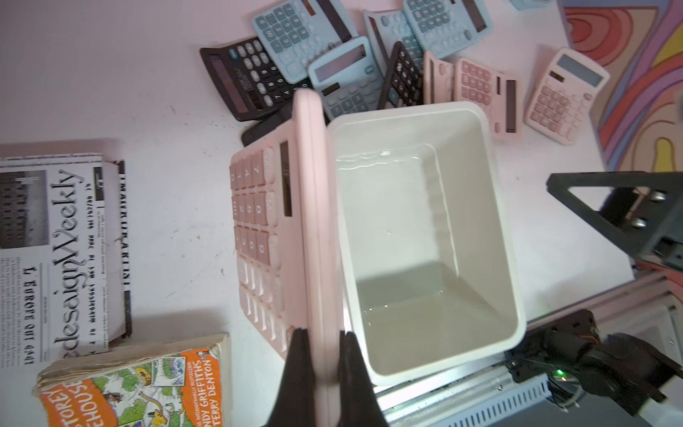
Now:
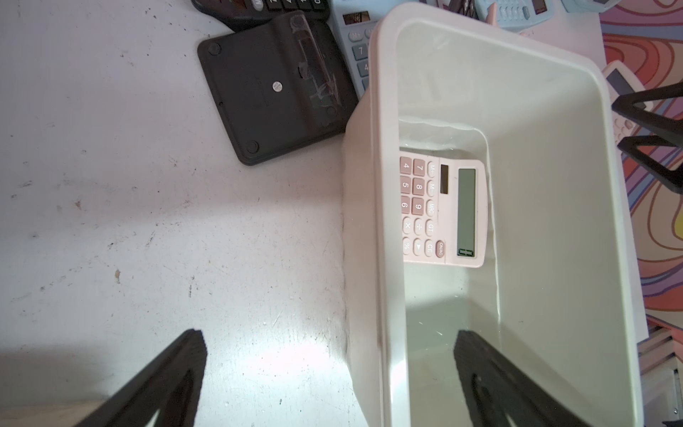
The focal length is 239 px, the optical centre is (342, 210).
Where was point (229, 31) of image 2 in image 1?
[257, 121]
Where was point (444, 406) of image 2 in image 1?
[414, 328]
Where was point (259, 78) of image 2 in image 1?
hidden
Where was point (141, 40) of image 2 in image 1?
[211, 141]
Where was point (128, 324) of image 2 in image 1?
[231, 295]
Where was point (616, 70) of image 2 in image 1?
[565, 55]
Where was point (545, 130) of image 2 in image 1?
[462, 143]
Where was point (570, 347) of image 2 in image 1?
[490, 284]
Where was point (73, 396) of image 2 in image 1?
[213, 332]
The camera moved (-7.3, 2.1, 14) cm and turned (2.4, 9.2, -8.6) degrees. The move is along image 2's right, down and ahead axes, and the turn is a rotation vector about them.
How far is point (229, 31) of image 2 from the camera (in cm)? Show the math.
In image 1: (257, 121)
Lens distortion: small, but non-square pixels can throw off triangulation
Estimated depth ~ 24.5 cm
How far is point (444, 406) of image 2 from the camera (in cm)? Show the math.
In image 1: (414, 328)
Lens distortion: small, but non-square pixels can throw off triangulation
Estimated depth ~ 22.3 cm
